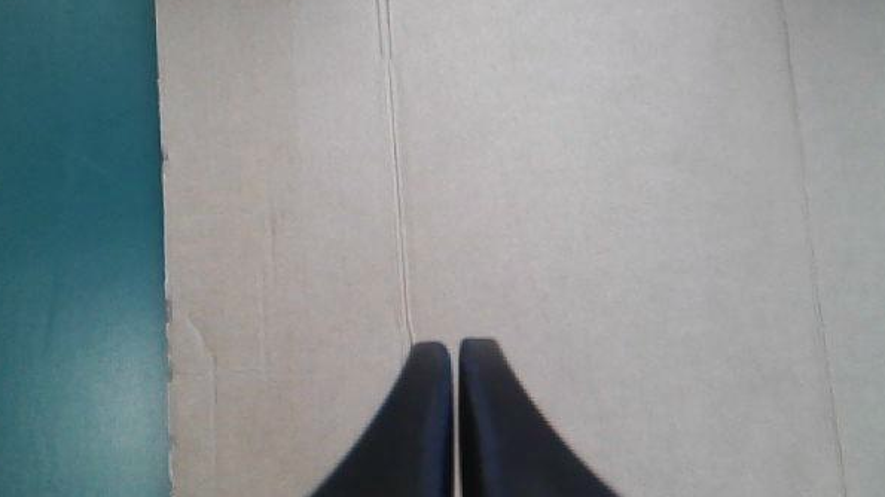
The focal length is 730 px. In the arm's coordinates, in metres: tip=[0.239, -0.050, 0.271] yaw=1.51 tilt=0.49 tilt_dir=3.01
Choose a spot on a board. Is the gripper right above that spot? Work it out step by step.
Board: pixel (277, 238)
Going straight down, the gripper lands at: (438, 331)
Gap right in the image: about -0.070 m
Gap up in the image: about 0.043 m
Image right, in the arm's axes = (cos(yaw), sin(yaw)) = (cos(1.51), sin(1.51)) = (0.061, 0.998)
Image up, in the arm's axes = (-sin(yaw), cos(yaw)) = (-0.998, 0.061)
Move = gap right * image right + gap up * image up = -0.070 * (0.061, 0.998) + 0.043 * (-0.998, 0.061) = (-0.047, -0.067) m
New position = tip + move = (0.239, -0.050) + (-0.047, -0.067) = (0.192, -0.117) m
Distance to move = sqrt((-0.047)^2 + (-0.067)^2) = 0.082 m
Lined up (within 0.02 m)? 0.082 >= 0.02, so no
